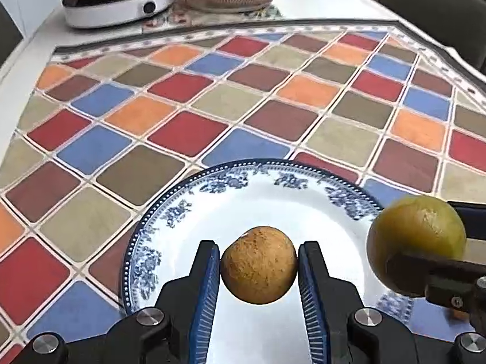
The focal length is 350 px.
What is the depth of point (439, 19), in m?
0.683
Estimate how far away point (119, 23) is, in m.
0.656
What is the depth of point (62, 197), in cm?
30.3
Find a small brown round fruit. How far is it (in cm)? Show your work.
Pixel: (260, 262)
Edge pixels: (231, 292), (290, 241)
Apparent size = sqrt((290 - 231)^2 + (292 - 241)^2) = 78 px
Physical size ≈ 2.7 cm
Depth = focal length * physical size / apparent size = 350 * 2.7 / 78 = 12.1 cm
